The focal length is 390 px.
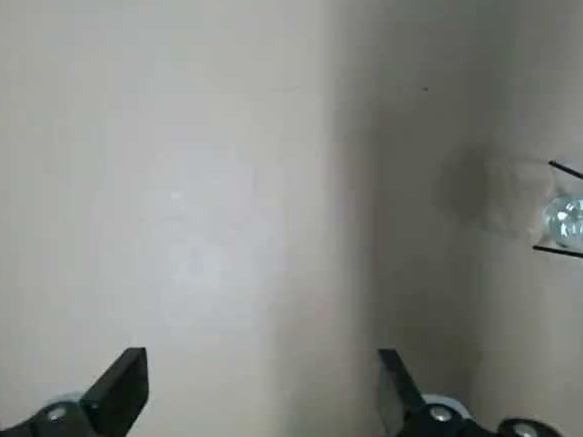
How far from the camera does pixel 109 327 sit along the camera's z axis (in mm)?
566

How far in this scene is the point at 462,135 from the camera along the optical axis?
1.644 feet

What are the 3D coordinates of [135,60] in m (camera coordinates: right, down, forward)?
(-0.193, -0.195, 0.480)

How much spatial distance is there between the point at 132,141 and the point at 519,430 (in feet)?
1.677

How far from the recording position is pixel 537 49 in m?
0.477

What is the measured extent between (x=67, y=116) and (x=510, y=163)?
1.893 feet

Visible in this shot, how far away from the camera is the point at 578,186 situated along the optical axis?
51.6cm

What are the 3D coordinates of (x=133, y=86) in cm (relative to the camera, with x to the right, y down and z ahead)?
(-19.9, -16.6, 48.7)

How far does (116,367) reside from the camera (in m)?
0.121

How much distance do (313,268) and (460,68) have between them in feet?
1.035

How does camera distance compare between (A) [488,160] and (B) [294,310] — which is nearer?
(A) [488,160]

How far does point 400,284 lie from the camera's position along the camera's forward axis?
55.0 cm

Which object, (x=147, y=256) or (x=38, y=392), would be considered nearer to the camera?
(x=147, y=256)

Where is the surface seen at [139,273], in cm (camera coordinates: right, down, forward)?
(-21.6, 7.8, 54.6)

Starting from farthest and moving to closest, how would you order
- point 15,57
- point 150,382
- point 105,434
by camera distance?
point 150,382 > point 15,57 > point 105,434

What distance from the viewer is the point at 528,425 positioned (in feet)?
0.291

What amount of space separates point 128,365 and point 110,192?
449mm

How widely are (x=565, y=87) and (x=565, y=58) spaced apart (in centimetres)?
3.4

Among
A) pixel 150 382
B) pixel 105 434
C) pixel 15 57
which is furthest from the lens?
pixel 150 382

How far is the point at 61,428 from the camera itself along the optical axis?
8.8cm

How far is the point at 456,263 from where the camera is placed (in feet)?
1.778

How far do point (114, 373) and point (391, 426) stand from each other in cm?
8.6

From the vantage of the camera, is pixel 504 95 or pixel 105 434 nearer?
pixel 105 434
